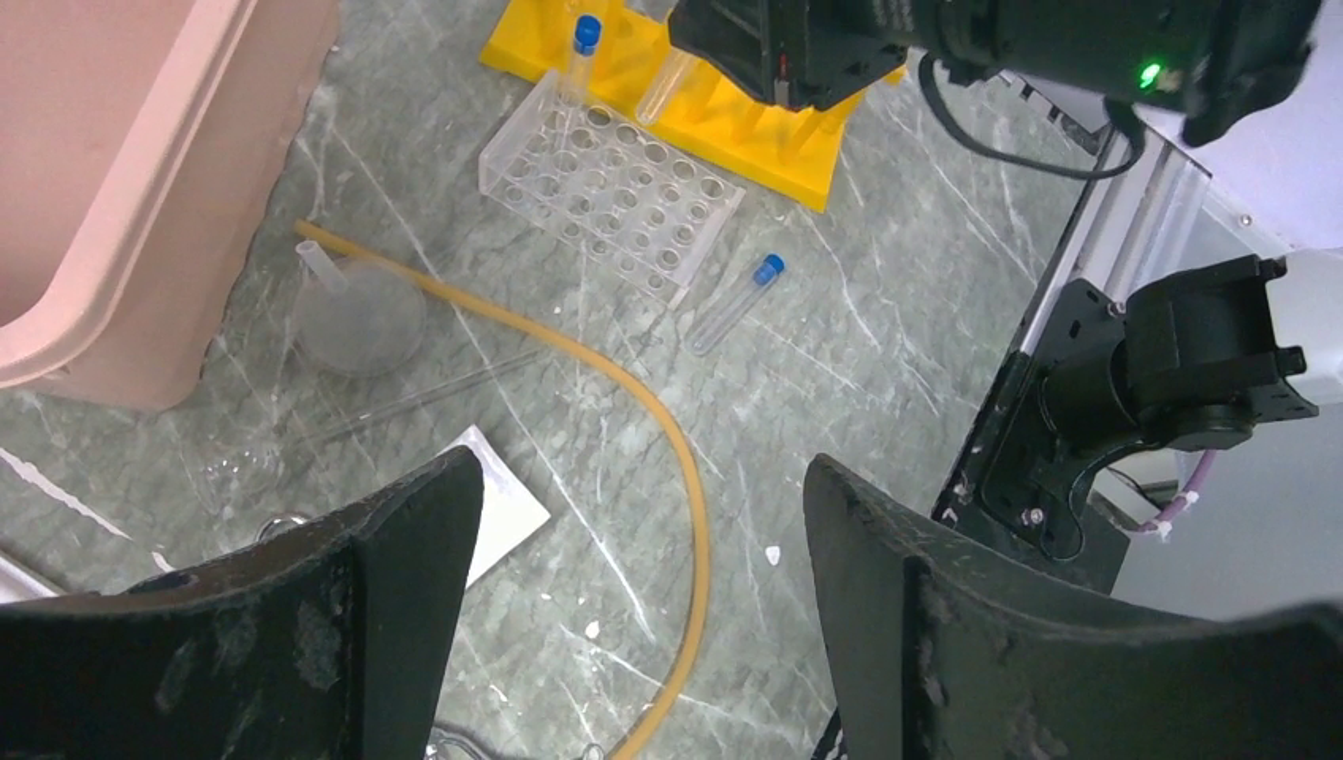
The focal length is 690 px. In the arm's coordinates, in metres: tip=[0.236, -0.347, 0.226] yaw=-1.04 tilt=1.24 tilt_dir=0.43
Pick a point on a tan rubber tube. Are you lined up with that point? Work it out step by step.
Tan rubber tube: at (304, 228)
Spot straight below the gripper: (544, 553)
Gap right in the picture ≈ -0.137 m
Gap up in the picture ≈ 0.162 m
Picture right, in the arm's axes = (cos(yaw), sin(yaw)) = (cos(-1.04), sin(-1.04)) = (0.506, -0.862)
Picture up, in the arm's axes = (-sin(yaw), cos(yaw)) = (0.862, 0.506)
Move = gap right × picture right + gap up × picture up = -0.137 × (0.506, -0.862) + 0.162 × (0.862, 0.506) = (0.070, 0.200) m
Target = tip + move = (0.236, -0.347) + (0.070, 0.200) = (0.306, -0.147) m
Distance to move = √(0.070² + 0.200²) = 0.212 m
Lined up (within 0.02 m)? 0.212 ≥ 0.02, so no
